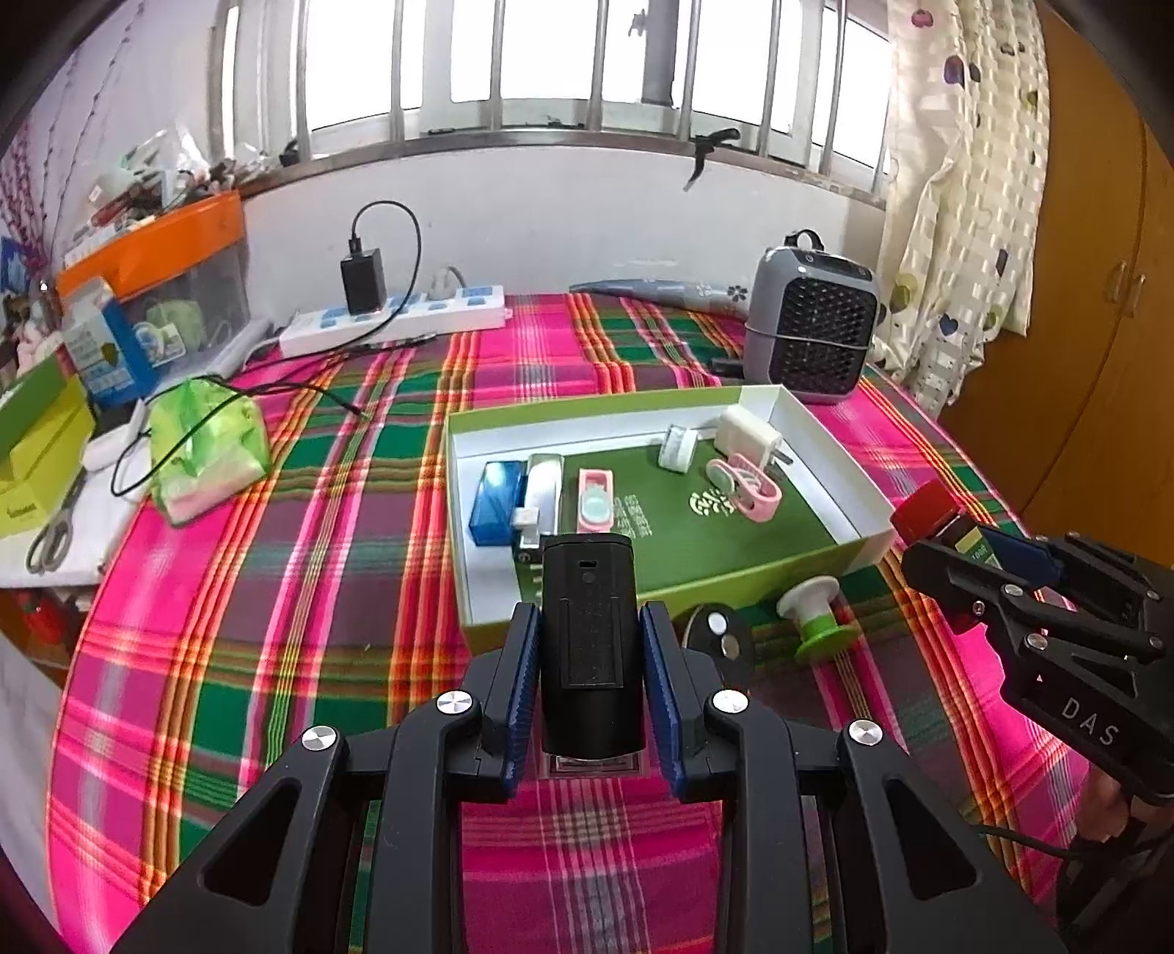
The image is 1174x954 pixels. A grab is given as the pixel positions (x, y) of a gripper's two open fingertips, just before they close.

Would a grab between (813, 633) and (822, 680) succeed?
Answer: Yes

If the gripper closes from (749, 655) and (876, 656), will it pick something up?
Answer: Yes

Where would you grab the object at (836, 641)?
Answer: [[809, 633], [825, 679]]

